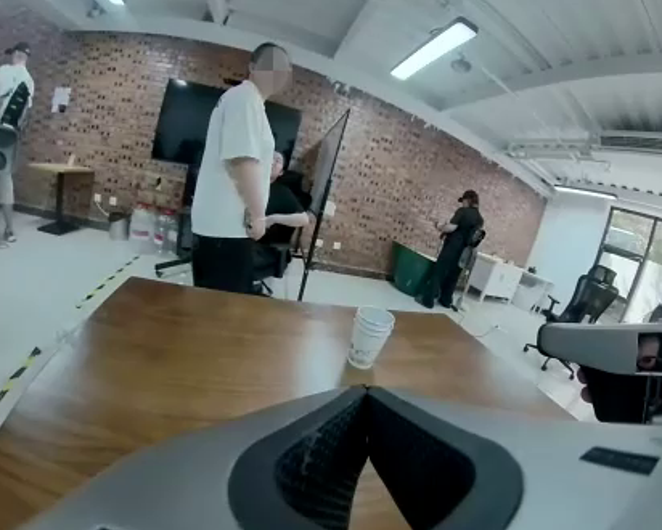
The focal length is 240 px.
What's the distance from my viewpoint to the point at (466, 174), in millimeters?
~3424 mm.
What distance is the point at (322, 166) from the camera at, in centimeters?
~229 cm.
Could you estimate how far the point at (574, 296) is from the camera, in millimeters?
~1728 mm.
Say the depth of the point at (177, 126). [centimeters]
~175 cm.
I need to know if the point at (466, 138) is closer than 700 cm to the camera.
Yes.
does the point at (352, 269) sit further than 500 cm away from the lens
No.
